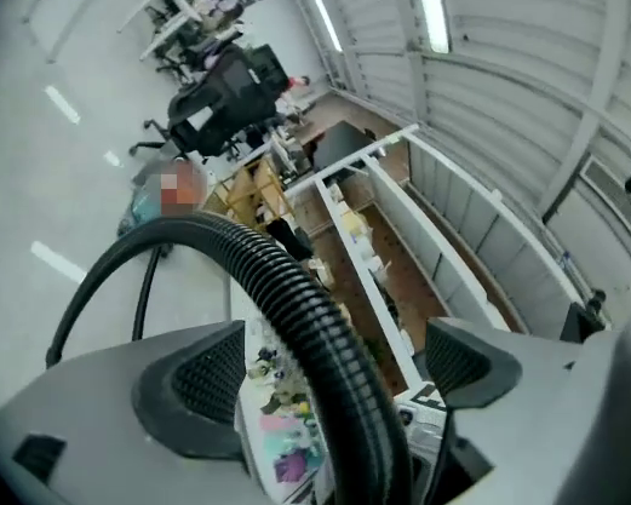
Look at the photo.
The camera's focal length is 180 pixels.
**Question:** Between point (223, 118) and point (390, 69), which is at greater depth? Return JSON.
**Answer:** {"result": "point (390, 69)"}

**Question:** What's the camera depth reading for point (287, 205) in m? Return JSON.
**Answer:** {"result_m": 1.15}

**Question:** If I'm looking through this camera, how far away is point (486, 172) in m? Return JSON.
**Answer:** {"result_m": 1.37}

**Question:** please estimate depth for point (327, 158)
Answer in m. Return JSON.
**Answer:** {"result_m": 1.86}

